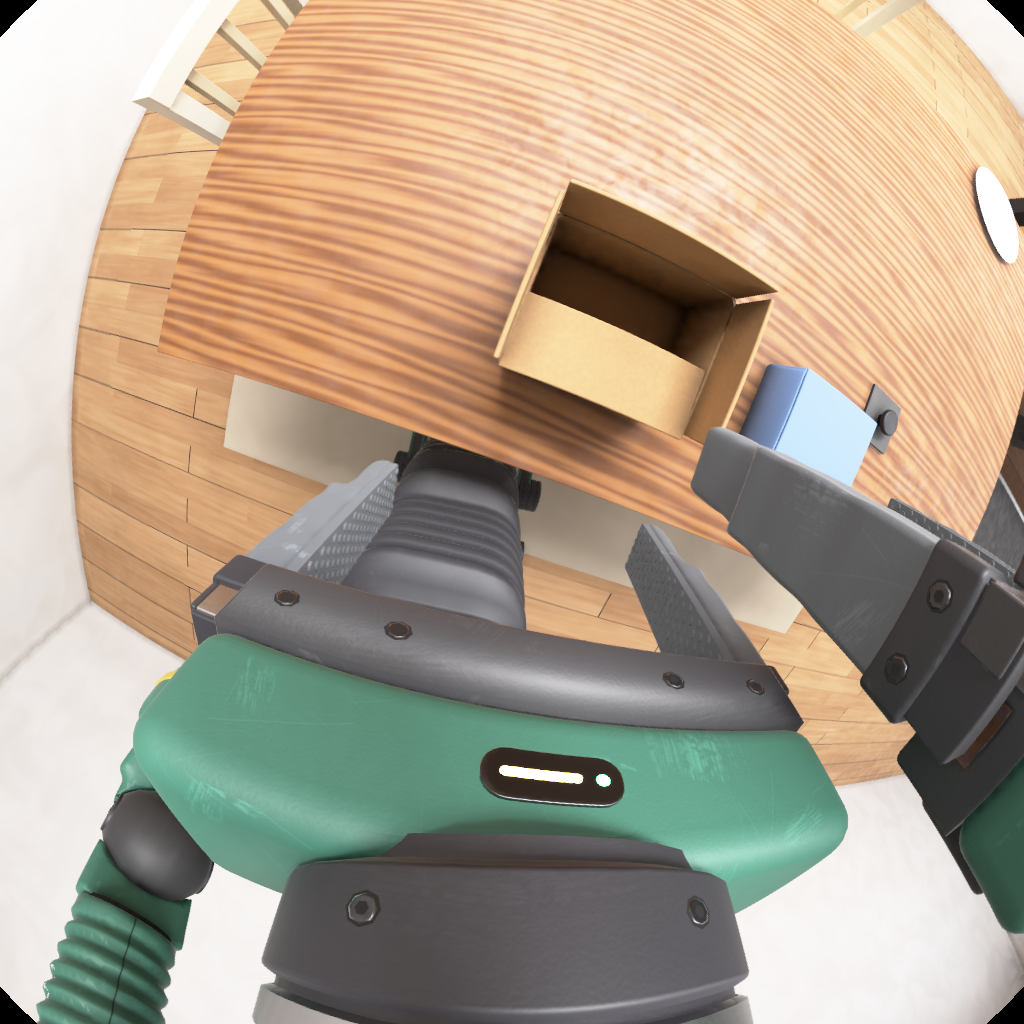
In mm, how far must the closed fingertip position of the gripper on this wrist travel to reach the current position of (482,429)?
408

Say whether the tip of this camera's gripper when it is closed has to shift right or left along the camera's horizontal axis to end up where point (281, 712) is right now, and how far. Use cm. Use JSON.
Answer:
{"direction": "left", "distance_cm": 3.1}

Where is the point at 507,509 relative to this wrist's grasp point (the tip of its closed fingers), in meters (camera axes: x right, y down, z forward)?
(-0.011, -0.007, 0.614)

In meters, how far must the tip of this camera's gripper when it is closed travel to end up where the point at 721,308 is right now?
0.404

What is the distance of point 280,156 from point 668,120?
0.584 metres

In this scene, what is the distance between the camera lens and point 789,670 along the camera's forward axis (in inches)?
70.35

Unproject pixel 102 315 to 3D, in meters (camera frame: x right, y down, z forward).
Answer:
(-1.856, -0.890, 1.103)

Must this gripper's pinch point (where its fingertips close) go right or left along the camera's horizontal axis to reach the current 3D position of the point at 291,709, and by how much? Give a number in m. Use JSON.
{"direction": "left", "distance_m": 0.030}

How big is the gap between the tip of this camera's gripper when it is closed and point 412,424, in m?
0.429

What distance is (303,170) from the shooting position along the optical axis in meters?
0.422

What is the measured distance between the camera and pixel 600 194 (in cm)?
27.7

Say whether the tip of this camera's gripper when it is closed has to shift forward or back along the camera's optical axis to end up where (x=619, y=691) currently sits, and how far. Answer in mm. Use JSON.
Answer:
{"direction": "back", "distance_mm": 121}

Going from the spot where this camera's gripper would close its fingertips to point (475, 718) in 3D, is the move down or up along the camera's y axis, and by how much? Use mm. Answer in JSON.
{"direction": "down", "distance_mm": 26}

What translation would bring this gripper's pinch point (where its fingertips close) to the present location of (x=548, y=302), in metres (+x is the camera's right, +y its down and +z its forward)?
(0.035, -0.216, 0.206)

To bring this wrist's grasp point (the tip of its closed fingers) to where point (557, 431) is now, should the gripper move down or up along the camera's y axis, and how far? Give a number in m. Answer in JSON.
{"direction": "up", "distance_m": 0.115}

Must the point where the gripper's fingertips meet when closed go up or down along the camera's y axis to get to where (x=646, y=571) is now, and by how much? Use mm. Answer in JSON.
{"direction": "down", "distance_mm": 22}

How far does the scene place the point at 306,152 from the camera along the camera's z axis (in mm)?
410

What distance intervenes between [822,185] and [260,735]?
2.864ft

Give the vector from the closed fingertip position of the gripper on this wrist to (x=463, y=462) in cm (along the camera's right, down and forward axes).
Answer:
(-9.5, -9.7, 61.3)

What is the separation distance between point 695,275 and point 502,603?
48.8cm
